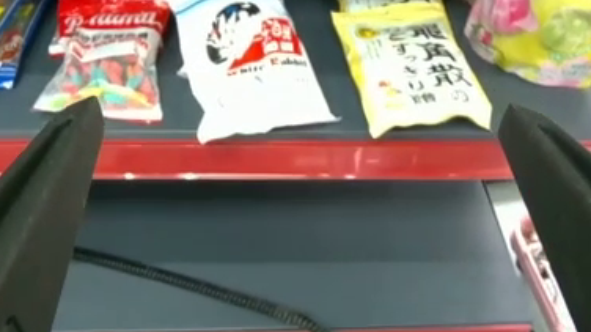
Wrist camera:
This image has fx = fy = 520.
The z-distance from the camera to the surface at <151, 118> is 48.5 cm.
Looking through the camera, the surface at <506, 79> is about 55.3 cm away.
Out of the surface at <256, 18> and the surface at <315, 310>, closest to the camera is the surface at <256, 18>.
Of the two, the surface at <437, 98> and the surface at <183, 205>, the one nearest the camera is the surface at <437, 98>.
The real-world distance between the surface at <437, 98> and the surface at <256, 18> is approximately 18.9 cm.
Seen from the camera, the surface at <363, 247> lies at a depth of 83.7 cm.
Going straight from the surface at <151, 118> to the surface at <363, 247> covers 46.2 cm.
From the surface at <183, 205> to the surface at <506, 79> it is 54.6 cm.
